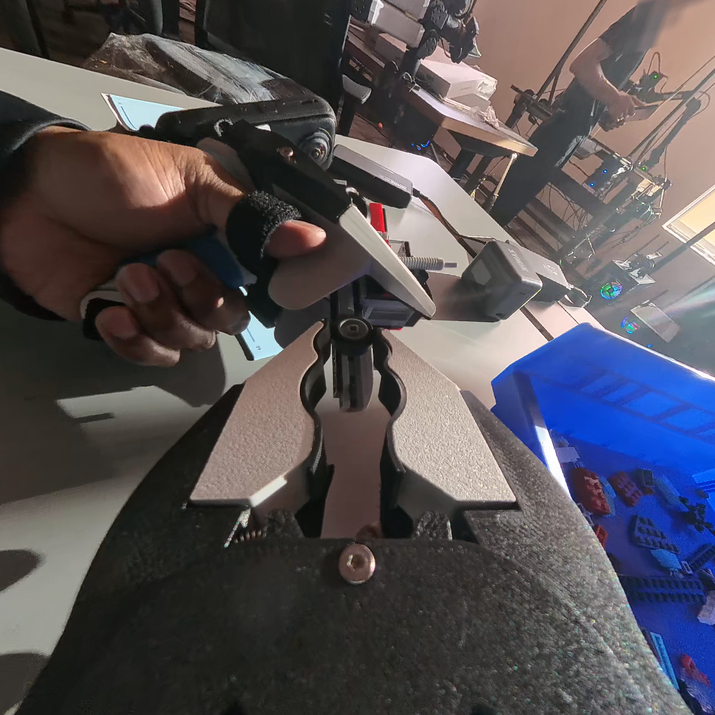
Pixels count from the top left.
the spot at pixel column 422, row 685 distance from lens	3.9 cm.
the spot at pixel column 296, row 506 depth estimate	7.3 cm.
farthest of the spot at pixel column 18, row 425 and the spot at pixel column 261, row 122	The spot at pixel column 261, row 122.
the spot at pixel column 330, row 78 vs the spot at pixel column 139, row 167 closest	The spot at pixel column 139, row 167.
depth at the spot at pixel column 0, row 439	13.4 cm.
